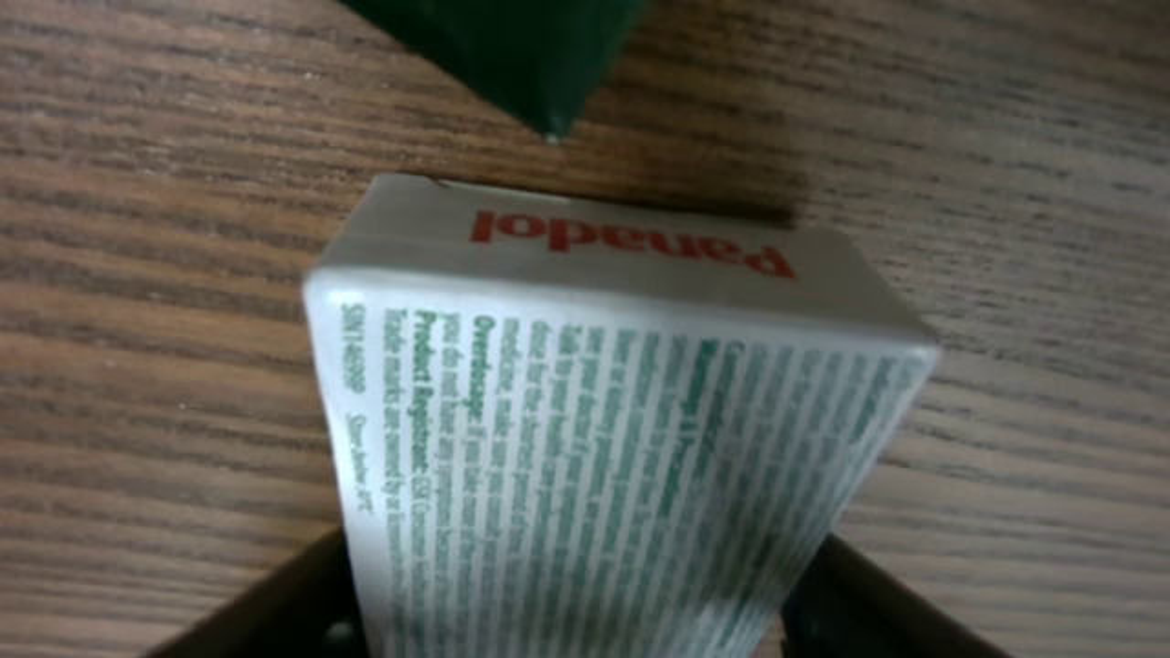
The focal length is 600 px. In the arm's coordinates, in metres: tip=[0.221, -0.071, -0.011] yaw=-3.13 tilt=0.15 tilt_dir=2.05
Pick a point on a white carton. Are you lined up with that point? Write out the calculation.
White carton: at (624, 377)
Where the gripper would land: (581, 540)
Offset right in the image: about 0.003 m
Offset up in the image: about 0.048 m
Image right, in the arm's axes = (cos(yaw), sin(yaw)) = (cos(-3.13), sin(-3.13)) = (-1.000, -0.012)
Image up, in the arm's axes = (-sin(yaw), cos(yaw)) = (0.012, -1.000)
Move = offset right * image right + offset up * image up = 0.003 * (-1.000, -0.012) + 0.048 * (0.012, -1.000) = (-0.002, -0.048) m
Goal = tip + move = (0.221, -0.071) + (-0.002, -0.048) = (0.219, -0.119) m
Length of the move = sqrt((-0.002)^2 + (-0.048)^2) = 0.048 m
Lined up (within 0.02 m)? 0.048 >= 0.02, so no
